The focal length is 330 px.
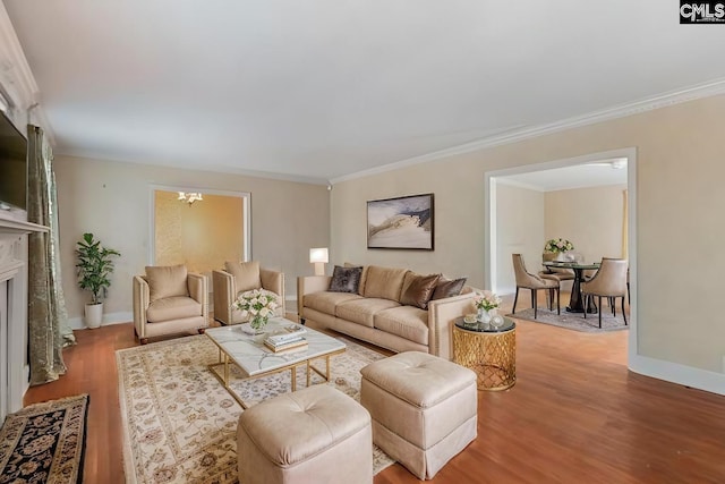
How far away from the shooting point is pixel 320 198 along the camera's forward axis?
7188 millimetres

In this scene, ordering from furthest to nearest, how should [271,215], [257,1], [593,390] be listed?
[271,215] → [593,390] → [257,1]

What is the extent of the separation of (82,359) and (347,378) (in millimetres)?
2858

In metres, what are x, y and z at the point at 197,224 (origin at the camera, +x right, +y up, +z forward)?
(-3.63, 0.37, 7.28)

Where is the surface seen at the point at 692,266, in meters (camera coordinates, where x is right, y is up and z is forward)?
(2.85, -0.21, 2.85)

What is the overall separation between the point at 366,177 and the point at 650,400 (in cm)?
505

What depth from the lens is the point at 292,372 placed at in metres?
2.54

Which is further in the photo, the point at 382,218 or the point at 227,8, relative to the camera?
the point at 382,218

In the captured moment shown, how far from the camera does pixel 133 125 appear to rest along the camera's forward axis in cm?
366

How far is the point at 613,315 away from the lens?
516cm

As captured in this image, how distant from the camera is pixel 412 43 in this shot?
84.3 inches

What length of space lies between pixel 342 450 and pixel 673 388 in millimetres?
3055

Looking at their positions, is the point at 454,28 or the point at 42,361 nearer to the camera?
the point at 454,28

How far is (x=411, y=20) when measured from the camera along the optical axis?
1912mm

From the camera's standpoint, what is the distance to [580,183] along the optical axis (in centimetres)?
730

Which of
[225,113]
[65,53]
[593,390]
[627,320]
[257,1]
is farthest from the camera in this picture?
[627,320]

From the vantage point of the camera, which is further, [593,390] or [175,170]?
[175,170]

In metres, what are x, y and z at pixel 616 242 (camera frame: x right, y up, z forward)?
(5.49, 0.00, 7.12)

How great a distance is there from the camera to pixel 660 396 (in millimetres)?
2652

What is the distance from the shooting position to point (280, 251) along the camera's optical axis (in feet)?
21.8

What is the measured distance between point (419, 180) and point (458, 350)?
10.1ft

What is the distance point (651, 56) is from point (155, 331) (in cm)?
531

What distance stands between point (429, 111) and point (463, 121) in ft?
1.77
